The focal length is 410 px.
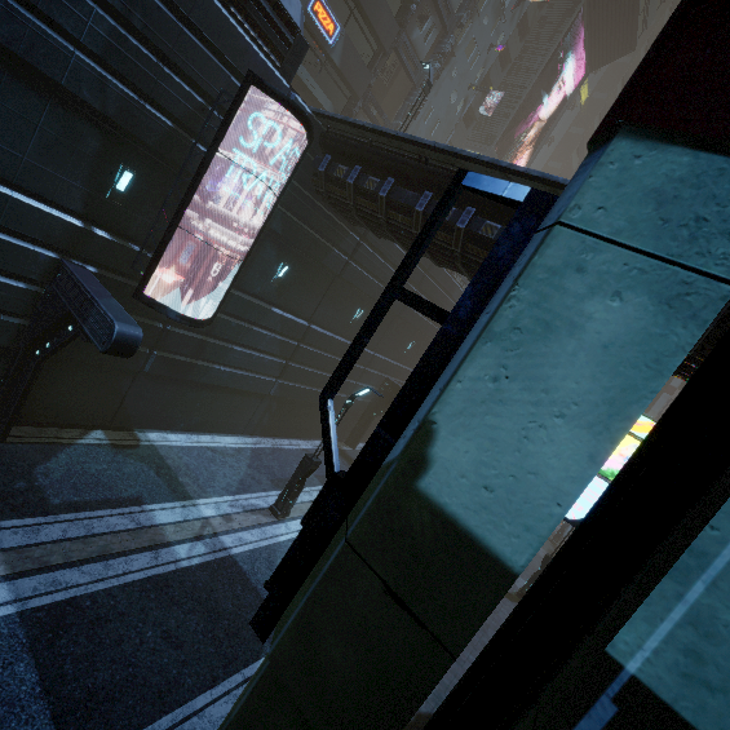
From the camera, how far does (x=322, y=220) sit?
594 inches

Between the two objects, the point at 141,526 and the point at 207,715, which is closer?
the point at 207,715

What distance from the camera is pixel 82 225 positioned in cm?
971

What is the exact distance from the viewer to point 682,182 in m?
1.86

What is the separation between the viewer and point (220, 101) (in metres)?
10.5

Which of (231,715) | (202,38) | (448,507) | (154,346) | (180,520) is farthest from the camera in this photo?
(154,346)

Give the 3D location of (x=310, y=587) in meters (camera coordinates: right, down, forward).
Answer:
(-0.33, 1.32, 2.44)

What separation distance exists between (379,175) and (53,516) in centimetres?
1224

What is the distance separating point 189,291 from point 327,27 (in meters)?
17.7

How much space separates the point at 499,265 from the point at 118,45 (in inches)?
413

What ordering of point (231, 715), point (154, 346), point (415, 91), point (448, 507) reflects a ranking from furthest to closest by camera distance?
point (415, 91) > point (154, 346) > point (231, 715) > point (448, 507)

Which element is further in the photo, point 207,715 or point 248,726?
point 207,715

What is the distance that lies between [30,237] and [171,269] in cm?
338

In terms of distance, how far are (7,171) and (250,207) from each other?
5.89m

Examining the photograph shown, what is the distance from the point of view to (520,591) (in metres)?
19.7

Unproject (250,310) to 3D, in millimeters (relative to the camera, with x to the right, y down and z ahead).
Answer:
(-4180, -1945, 14811)

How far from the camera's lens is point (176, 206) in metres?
11.3

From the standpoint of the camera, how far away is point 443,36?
29335 mm

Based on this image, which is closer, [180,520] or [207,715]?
[207,715]

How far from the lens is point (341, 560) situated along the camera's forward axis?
7.56 ft

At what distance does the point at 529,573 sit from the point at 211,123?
25874mm

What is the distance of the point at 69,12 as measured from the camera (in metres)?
7.78

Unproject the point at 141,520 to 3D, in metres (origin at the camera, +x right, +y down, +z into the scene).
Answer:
(-5.89, 4.09, 10.59)
